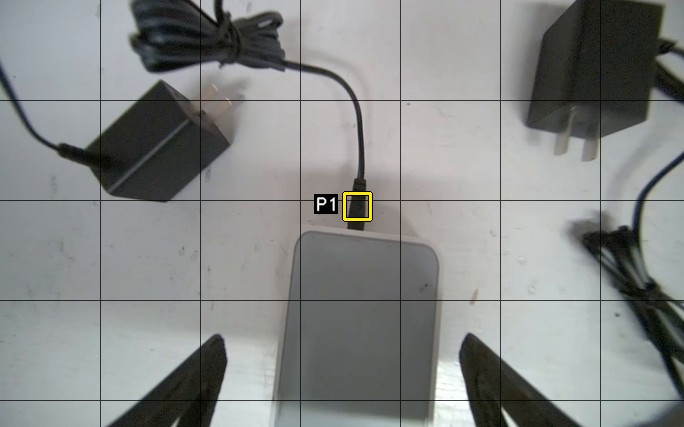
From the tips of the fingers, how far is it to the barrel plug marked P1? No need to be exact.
2 inches
